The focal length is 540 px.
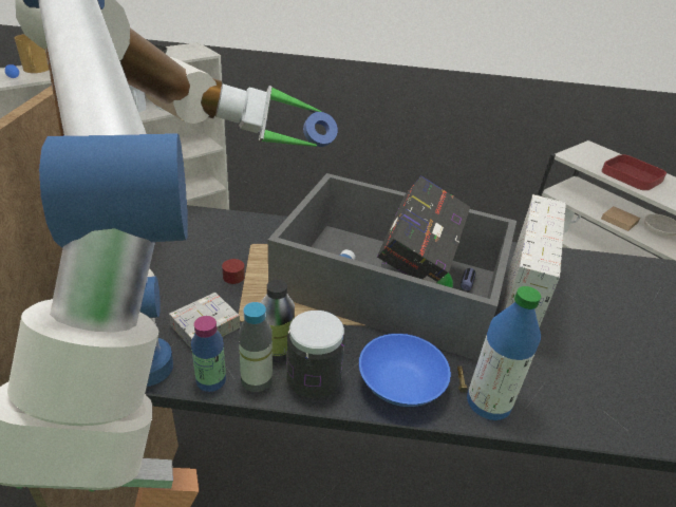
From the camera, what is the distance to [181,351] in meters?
0.852

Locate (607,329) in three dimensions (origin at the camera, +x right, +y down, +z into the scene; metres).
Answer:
(0.480, 0.134, 0.963)

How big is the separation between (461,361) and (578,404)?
182 mm

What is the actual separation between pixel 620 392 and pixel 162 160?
0.831 metres

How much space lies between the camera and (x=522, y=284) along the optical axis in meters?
0.834

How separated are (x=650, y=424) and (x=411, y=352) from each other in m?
0.363

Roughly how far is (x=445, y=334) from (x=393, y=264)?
0.141 metres

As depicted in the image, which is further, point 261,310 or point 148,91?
point 148,91

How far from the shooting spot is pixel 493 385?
749mm

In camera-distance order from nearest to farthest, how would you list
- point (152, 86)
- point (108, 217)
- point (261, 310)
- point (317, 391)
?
point (108, 217)
point (261, 310)
point (317, 391)
point (152, 86)

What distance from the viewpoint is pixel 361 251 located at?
108.9cm

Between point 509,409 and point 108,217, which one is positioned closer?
point 108,217

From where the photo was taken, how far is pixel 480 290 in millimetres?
1016

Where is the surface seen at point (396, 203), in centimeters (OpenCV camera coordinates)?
(11.5, -9.8, 106.2)

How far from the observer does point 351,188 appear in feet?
3.551

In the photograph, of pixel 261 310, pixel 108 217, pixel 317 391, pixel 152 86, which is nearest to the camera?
pixel 108 217

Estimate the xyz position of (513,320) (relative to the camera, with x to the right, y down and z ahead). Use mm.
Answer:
(226, 86, 697)

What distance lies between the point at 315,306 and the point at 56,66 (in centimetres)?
65.6

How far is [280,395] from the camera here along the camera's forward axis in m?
0.797

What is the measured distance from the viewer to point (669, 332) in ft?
3.175

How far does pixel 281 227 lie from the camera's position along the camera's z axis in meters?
0.931

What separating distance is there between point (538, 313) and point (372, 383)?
285mm
